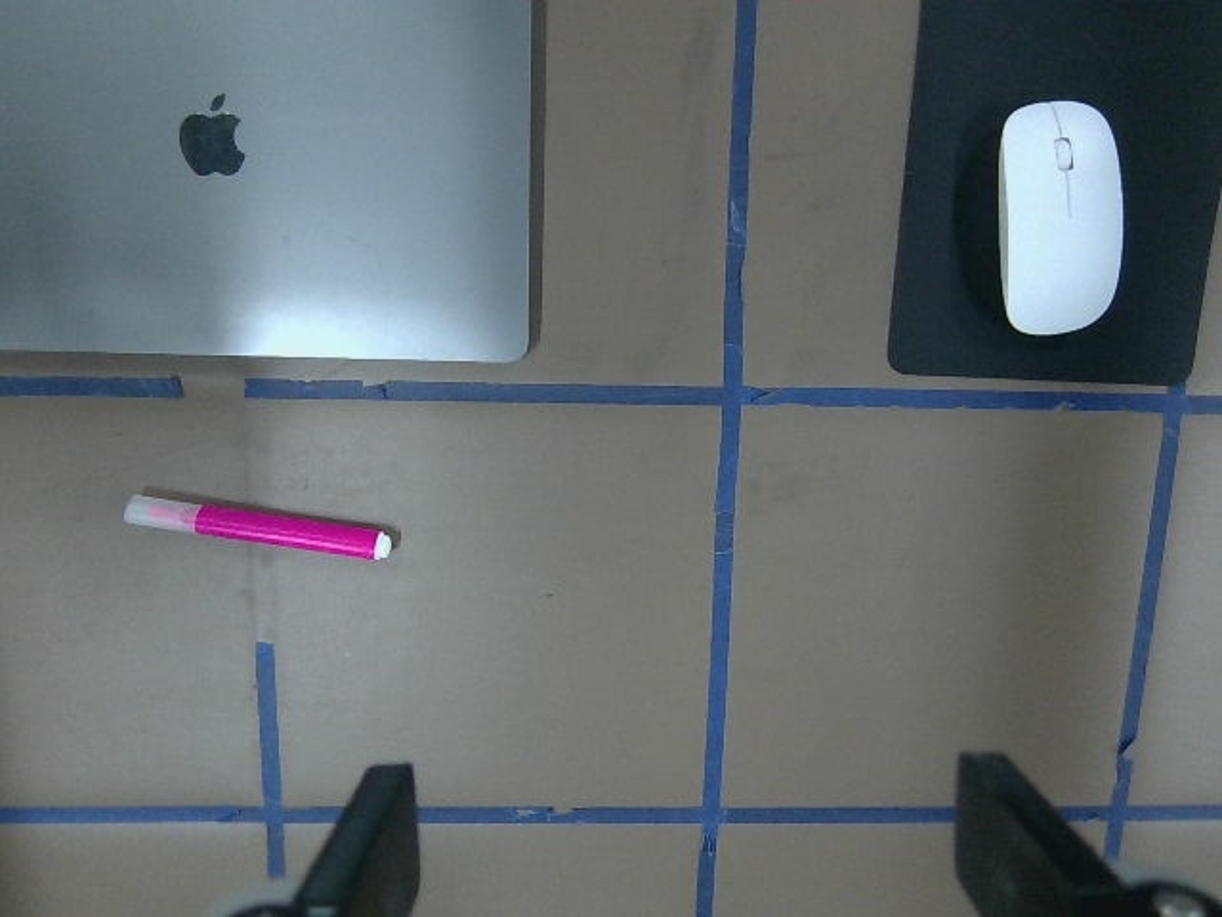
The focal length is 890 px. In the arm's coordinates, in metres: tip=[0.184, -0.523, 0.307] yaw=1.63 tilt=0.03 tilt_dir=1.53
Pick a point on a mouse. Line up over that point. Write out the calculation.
Mouse: at (1058, 161)
Where the gripper would land: (620, 499)
Gap right in the picture: about 0.215 m
Gap up in the picture: about 0.164 m
Picture right, in the arm's axes = (cos(yaw), sin(yaw)) = (cos(1.63), sin(1.63)) = (-0.059, 0.998)
Picture up, in the arm's axes = (-sin(yaw), cos(yaw)) = (-0.998, -0.059)
Move = gap right * picture right + gap up * picture up = 0.215 * (-0.059, 0.998) + 0.164 * (-0.998, -0.059) = (-0.176, 0.205) m
Target = tip + move = (0.184, -0.523) + (-0.176, 0.205) = (0.008, -0.318) m
Length of the move = sqrt((-0.176)^2 + 0.205^2) = 0.270 m
Lined up already (within 0.02 m)? 0.270 >= 0.02, so no
